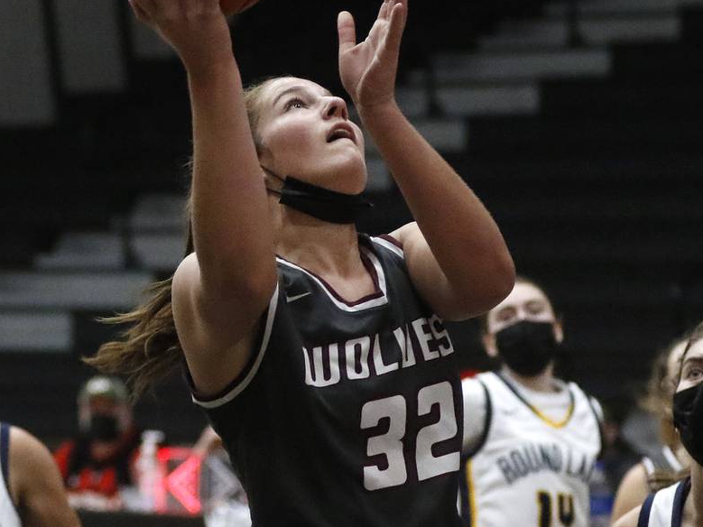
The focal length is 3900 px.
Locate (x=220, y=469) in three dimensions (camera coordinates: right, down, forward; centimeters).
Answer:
(-54, 85, 1608)

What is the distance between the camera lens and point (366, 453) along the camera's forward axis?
6091 mm

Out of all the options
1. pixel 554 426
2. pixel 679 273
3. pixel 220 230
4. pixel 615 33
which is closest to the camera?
pixel 220 230

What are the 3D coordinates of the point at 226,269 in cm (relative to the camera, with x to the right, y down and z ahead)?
(-18, 1, 562)

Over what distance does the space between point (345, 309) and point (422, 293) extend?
26 cm

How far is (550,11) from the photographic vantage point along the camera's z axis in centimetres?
2629

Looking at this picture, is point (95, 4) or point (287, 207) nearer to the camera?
point (287, 207)

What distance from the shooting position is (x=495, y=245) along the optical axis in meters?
6.13

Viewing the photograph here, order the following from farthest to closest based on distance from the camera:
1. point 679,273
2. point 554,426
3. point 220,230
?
point 679,273, point 554,426, point 220,230

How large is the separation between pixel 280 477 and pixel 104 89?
21.7 meters

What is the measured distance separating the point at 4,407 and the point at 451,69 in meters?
4.50

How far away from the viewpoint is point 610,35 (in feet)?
82.1

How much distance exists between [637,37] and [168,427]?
15.5ft

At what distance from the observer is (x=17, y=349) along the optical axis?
78.0ft

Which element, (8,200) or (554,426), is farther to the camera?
(8,200)

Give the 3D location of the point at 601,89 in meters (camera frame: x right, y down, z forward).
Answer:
(1.52, -1.05, 23.64)

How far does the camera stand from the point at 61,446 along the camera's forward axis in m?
19.0

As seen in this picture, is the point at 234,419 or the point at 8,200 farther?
the point at 8,200

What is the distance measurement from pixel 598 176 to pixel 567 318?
1632 mm

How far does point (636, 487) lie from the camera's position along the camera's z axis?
9965mm

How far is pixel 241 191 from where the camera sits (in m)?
5.59

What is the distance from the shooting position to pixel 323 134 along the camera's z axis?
628cm

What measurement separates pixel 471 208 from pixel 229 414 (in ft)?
1.65
